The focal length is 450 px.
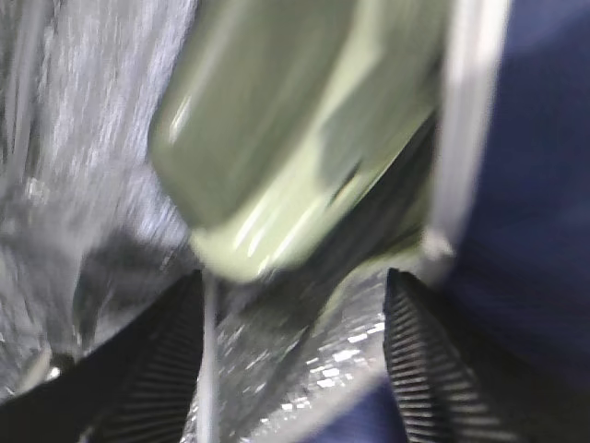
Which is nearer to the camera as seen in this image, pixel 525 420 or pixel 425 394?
pixel 525 420

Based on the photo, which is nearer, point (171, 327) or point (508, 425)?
point (508, 425)

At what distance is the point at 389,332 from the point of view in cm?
11.5

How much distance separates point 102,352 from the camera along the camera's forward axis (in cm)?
8.1

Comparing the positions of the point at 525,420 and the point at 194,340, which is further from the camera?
the point at 194,340

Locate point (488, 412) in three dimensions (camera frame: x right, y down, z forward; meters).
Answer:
(0.027, 0.029, 0.064)

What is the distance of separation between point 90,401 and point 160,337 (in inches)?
0.83

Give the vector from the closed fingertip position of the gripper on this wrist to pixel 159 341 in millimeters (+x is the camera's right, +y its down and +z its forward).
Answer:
(-25, 0, -36)

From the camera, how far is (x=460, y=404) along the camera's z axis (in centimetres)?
7.3

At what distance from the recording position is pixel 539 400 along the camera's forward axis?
0.214ft

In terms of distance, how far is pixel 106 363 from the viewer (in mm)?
77

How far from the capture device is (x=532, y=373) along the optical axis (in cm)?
7.3

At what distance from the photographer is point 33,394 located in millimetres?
67

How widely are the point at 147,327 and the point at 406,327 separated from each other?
55mm

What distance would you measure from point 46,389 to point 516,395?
7.1 centimetres

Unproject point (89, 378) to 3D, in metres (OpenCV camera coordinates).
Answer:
(-0.033, 0.027, 0.072)

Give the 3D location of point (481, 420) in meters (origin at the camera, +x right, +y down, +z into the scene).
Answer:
(0.026, 0.031, 0.065)

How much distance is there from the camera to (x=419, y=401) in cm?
9.6

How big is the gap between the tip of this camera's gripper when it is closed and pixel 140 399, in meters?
0.052

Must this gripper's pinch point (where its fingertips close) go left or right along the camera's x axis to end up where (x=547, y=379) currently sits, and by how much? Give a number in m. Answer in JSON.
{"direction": "right", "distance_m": 0.040}

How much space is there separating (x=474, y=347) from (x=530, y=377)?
0.011 m

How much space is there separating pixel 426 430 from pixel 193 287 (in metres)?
0.059

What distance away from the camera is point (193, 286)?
10.7cm
